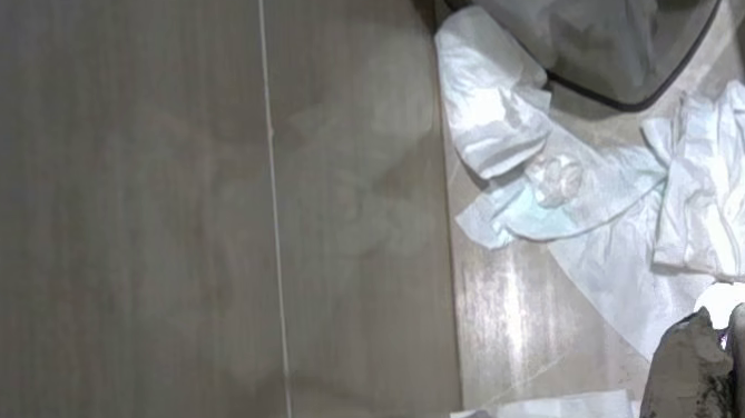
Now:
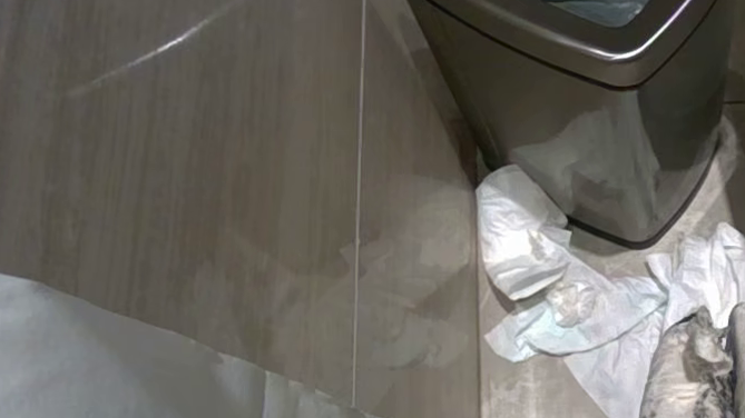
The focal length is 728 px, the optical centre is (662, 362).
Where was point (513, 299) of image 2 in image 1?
[486, 177]
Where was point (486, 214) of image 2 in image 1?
[448, 68]
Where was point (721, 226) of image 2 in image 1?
[730, 84]
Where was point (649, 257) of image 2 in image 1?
[645, 122]
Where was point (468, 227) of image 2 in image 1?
[428, 84]
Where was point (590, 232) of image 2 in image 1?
[574, 91]
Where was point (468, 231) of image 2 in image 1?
[428, 90]
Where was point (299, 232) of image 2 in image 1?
[172, 134]
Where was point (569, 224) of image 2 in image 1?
[549, 80]
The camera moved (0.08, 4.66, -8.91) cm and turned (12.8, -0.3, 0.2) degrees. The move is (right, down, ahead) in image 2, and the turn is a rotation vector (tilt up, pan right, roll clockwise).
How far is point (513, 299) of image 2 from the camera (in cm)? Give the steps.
Match in image 1: (486, 177)
Lens distortion: small
With the camera's turn undone = (486, 177) rotated by (-12.8, 0.3, -0.2) degrees = (495, 344)
Parallax in y = 344 - 299 = 45 px
Pixels from centre = 344 - 362 = -18 px
Depth = (focal length · move down - pixels from centre · move ahead) / parallax = (728 · 4.66 - (-18) · (-8.91)) / 45 = (3392.48 - 160.38) / 45 = 3232.1 / 45 = 71.8 cm
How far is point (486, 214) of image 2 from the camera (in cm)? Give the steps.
Match in image 1: (448, 68)
Lens distortion: small
With the camera's turn undone = (448, 68) rotated by (-12.8, 0.3, -0.2) degrees = (464, 245)
Parallax in y = 245 - 214 = 31 px
Pixels from centre = 245 - 362 = -117 px
Depth = (focal length · move down - pixels from centre · move ahead) / parallax = (728 · 4.66 - (-117) · (-8.91)) / 31 = (3392.48 - 1042.47) / 31 = 2350.01 / 31 = 75.8 cm
